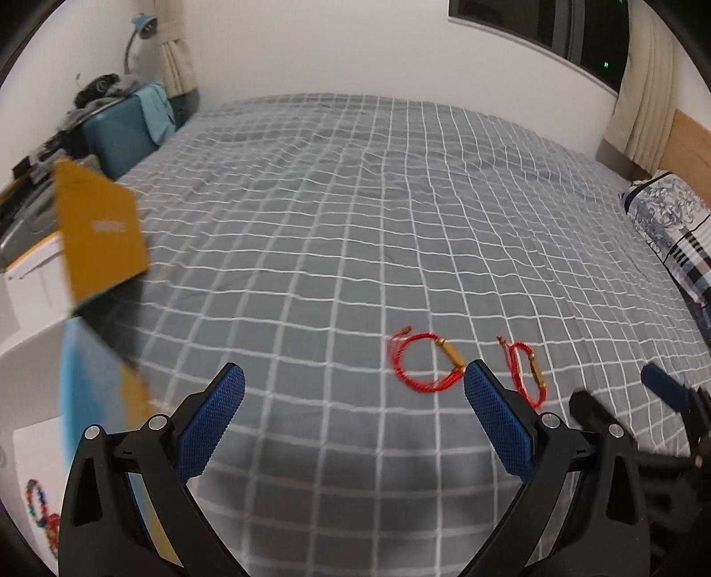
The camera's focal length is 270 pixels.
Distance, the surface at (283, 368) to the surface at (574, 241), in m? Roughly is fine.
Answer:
0.58 m
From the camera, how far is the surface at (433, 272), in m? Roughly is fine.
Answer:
0.33 m
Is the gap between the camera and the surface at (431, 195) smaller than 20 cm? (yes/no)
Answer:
No
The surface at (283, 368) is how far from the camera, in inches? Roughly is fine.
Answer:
9 in
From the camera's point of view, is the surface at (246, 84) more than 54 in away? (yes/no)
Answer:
No
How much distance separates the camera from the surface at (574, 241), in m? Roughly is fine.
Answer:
0.42 m
